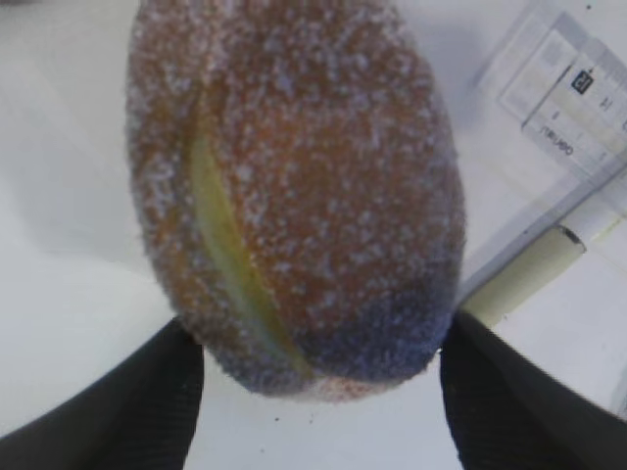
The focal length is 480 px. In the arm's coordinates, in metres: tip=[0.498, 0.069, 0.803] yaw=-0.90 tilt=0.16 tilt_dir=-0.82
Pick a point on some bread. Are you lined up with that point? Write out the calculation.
Bread: at (294, 185)
Going straight down, the gripper lands at: (323, 346)
Gap right in the image: about -0.010 m
Gap up in the image: about 0.049 m
Image right, in the arm's axes = (cos(yaw), sin(yaw)) = (cos(-0.90), sin(-0.90)) = (0.622, -0.783)
Image up, in the arm's axes = (-sin(yaw), cos(yaw)) = (0.783, 0.622)
Move = gap right * image right + gap up * image up = -0.010 * (0.622, -0.783) + 0.049 * (0.783, 0.622) = (0.032, 0.038) m
Goal = tip + move = (0.498, 0.069) + (0.032, 0.038) = (0.530, 0.107) m
Length of the move = sqrt(0.032^2 + 0.038^2) = 0.050 m
Lined up (within 0.02 m)? 0.050 >= 0.02, so no
